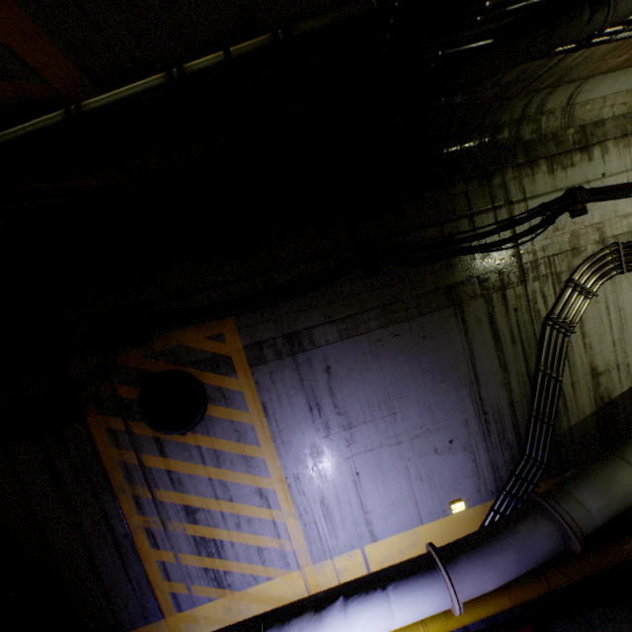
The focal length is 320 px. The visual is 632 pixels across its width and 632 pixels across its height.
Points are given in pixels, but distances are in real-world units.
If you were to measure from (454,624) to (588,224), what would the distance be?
5.27 m

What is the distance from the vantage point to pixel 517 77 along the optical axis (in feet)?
10.6

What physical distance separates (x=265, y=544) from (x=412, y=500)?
213 centimetres

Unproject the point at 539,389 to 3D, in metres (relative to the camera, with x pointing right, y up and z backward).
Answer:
(3.15, -1.04, -4.45)

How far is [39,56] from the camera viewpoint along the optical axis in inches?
59.6

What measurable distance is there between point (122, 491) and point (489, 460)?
5.00 metres

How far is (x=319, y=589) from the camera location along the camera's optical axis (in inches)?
176

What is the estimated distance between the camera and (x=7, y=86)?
1624 mm

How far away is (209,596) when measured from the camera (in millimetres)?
4297

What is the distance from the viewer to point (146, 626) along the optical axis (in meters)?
4.24

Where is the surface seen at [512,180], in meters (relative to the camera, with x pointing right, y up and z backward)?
(2.61, 1.81, -4.21)

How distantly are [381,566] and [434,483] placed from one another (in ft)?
4.65

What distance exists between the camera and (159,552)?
4.16 meters

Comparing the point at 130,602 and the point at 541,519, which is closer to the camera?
the point at 541,519

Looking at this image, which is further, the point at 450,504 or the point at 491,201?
the point at 450,504

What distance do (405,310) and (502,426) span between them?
2.24 meters

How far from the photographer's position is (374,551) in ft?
14.8

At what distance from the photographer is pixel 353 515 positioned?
14.5 ft

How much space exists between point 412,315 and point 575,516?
278cm

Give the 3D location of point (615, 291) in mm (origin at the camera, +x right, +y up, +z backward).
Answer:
(4305, 348, -4539)

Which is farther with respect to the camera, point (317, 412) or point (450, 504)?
point (450, 504)
